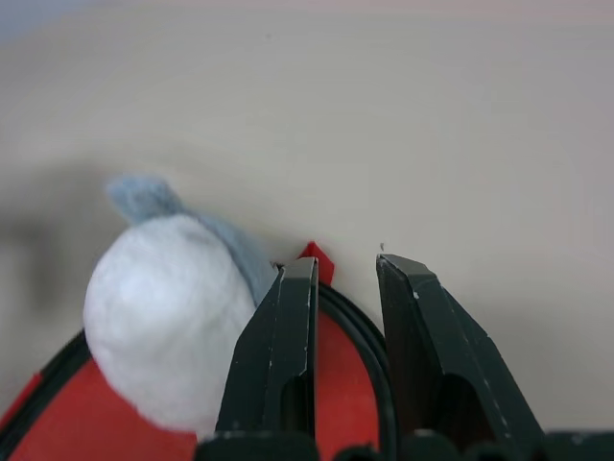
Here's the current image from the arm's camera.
How far back from the spot at (307, 303) is the spot at (92, 300) along the optical axis?
approx. 4.9 centimeters
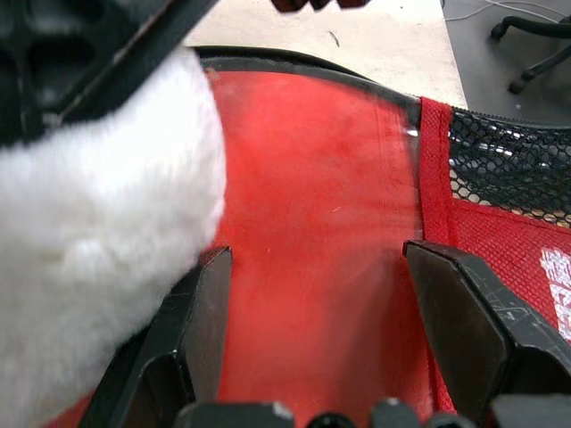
How far back from the spot at (440, 356) is the spot at (333, 318) along the optical axis?
approx. 2.1 centimeters
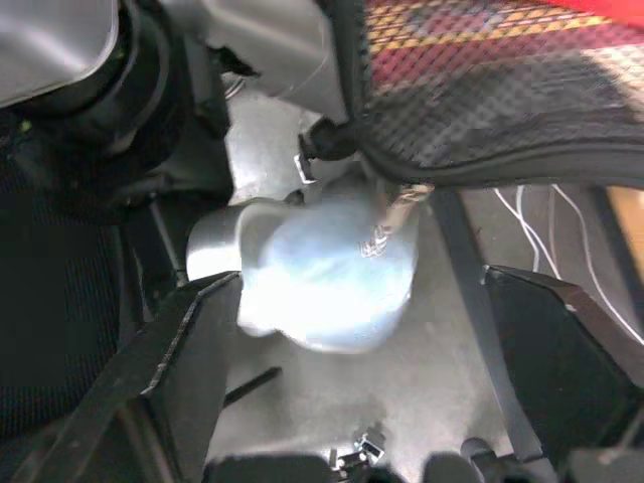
How far back from the spot at (237, 293) is the spot at (151, 263) along the optical axis?
approx. 15.1 centimeters
